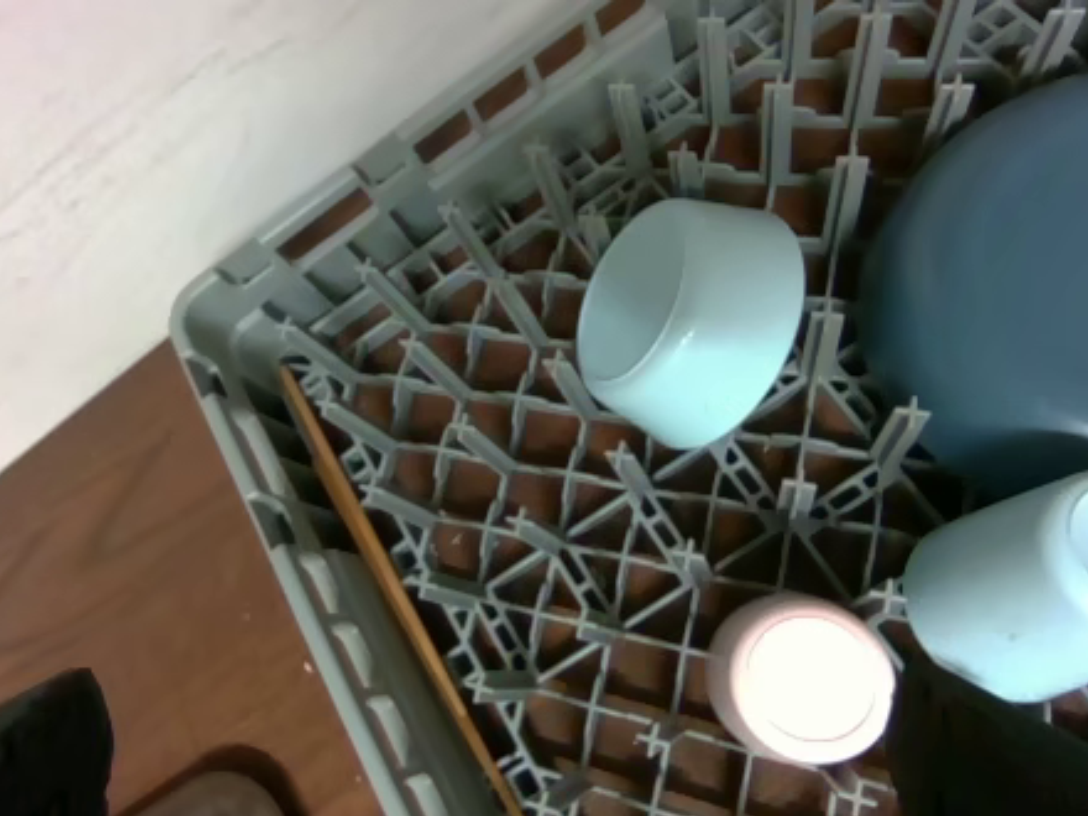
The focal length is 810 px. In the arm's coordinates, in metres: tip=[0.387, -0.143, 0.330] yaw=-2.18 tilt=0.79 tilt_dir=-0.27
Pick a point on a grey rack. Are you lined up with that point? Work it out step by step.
Grey rack: at (775, 107)
Where the gripper would land, going straight down: (697, 708)
Error right in the image ≈ 0.064 m
Error up in the image ≈ 0.272 m
Image right, in the arm's axes = (cos(yaw), sin(yaw)) = (cos(-2.18), sin(-2.18)) = (-0.572, -0.820)
Image up, in the arm's axes = (-sin(yaw), cos(yaw)) = (0.820, -0.572)
Move = error right × image right + error up × image up = 0.064 × (-0.572, -0.820) + 0.272 × (0.820, -0.572) = (0.186, -0.208) m
Target = tip + move = (0.387, -0.143) + (0.186, -0.208) = (0.573, -0.351) m
Distance to move = √(0.186² + (-0.208)²) = 0.279 m
Lined up (within 0.02 m)? 0.279 ≥ 0.02, so no
